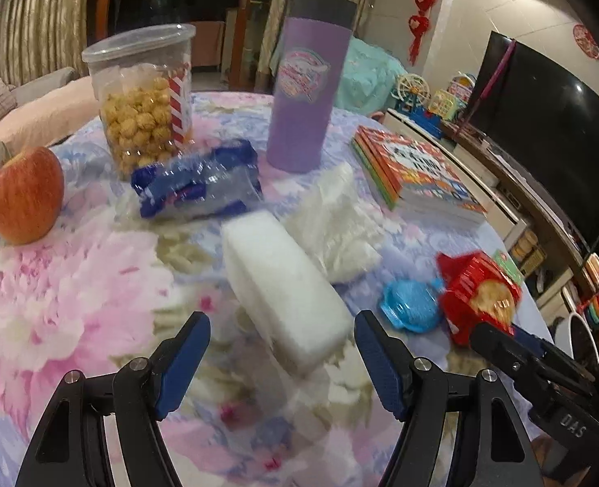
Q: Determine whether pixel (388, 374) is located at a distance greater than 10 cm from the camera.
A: no
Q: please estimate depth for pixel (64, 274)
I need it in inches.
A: Approximately 4.7 in.
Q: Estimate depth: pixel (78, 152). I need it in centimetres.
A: Pixel (78, 152) sits about 21.0 cm away.
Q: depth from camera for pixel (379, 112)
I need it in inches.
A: About 61.1 in from the camera.
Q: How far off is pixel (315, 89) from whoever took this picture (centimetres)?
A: 19.8 cm or so.
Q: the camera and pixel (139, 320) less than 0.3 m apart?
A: yes
